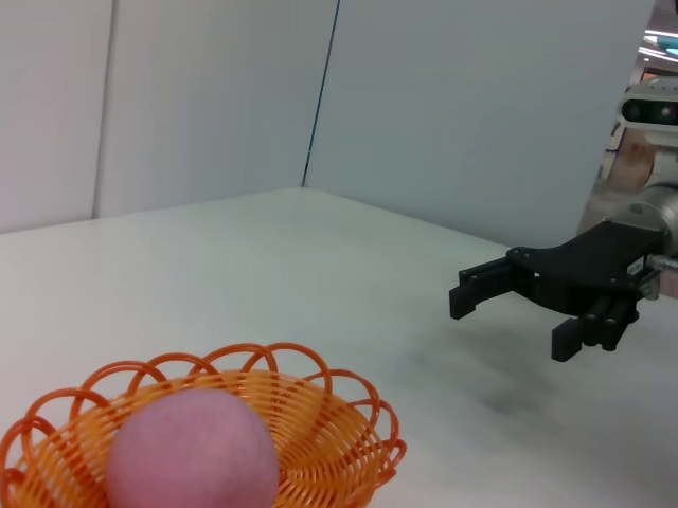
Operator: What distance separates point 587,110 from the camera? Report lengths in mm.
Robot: 737 mm
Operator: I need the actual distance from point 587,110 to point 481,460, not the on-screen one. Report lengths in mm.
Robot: 526 mm
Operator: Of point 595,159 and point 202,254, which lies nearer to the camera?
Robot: point 202,254
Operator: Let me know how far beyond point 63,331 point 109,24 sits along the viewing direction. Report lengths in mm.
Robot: 148 mm
